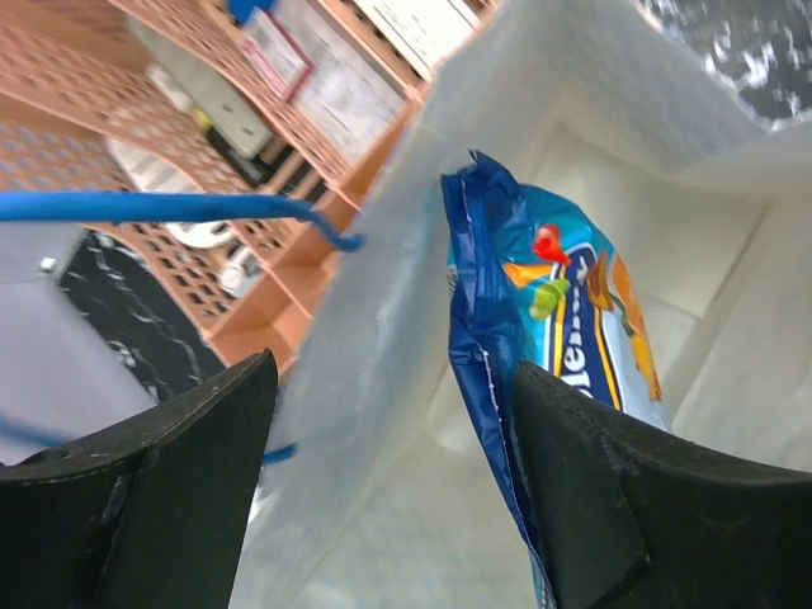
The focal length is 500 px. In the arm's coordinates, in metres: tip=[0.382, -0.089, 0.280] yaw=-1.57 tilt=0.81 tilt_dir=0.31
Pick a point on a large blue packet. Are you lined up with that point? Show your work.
Large blue packet: pixel (542, 297)
Going straight down, the gripper lands at: (495, 297)
Offset right in the picture ~ 0.042 m
Offset up in the picture ~ 0.021 m
Picture right, in the arm's axes = (cos(yaw), sin(yaw)) = (cos(-1.57), sin(-1.57)) = (0.001, -1.000)
Picture up, in the arm's axes = (-sin(yaw), cos(yaw)) = (1.000, 0.001)
Move = offset right * picture right + offset up * picture up = 0.042 * (0.001, -1.000) + 0.021 * (1.000, 0.001) = (0.021, -0.042) m
Goal = tip + move = (0.382, -0.089) + (0.021, -0.042) = (0.403, -0.131) m
Length of the move = sqrt(0.021**2 + (-0.042)**2) = 0.047 m
Lined up (within 0.02 m)? 0.047 >= 0.02, so no
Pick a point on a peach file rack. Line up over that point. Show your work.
Peach file rack: pixel (74, 85)
Going straight down, the gripper lands at: (495, 297)
Offset right in the picture ~ -0.289 m
Offset up in the picture ~ 0.153 m
Picture right, in the arm's axes = (cos(yaw), sin(yaw)) = (cos(-1.57), sin(-1.57)) = (0.001, -1.000)
Picture up, in the arm's axes = (-sin(yaw), cos(yaw)) = (1.000, 0.001)
Move = offset right * picture right + offset up * picture up = -0.289 * (0.001, -1.000) + 0.153 * (1.000, 0.001) = (0.153, 0.289) m
Goal = tip + move = (0.382, -0.089) + (0.153, 0.289) = (0.535, 0.200) m
Length of the move = sqrt(0.153**2 + 0.289**2) = 0.327 m
Lined up to begin with (within 0.02 m)? 0.327 >= 0.02, so no
